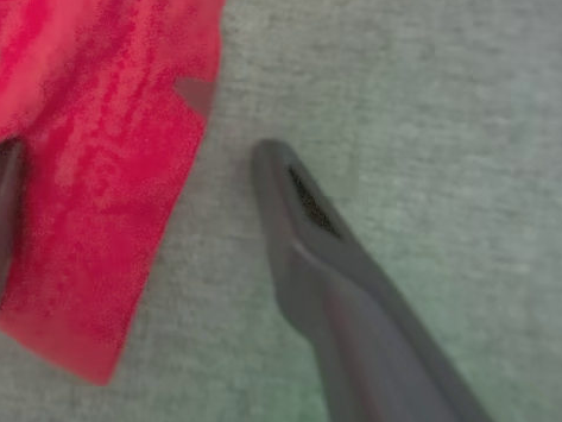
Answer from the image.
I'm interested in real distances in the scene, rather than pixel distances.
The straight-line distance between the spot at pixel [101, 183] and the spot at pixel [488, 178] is 6.5 cm.
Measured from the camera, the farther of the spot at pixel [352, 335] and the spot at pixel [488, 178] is the spot at pixel [488, 178].
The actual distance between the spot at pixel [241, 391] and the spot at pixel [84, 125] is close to 5.1 cm.
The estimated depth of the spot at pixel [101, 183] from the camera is 9.4 cm.
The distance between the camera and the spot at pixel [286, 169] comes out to 9.5 cm.
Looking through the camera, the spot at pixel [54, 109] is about 9.1 cm away.
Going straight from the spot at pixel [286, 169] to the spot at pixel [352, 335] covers 2.8 cm.
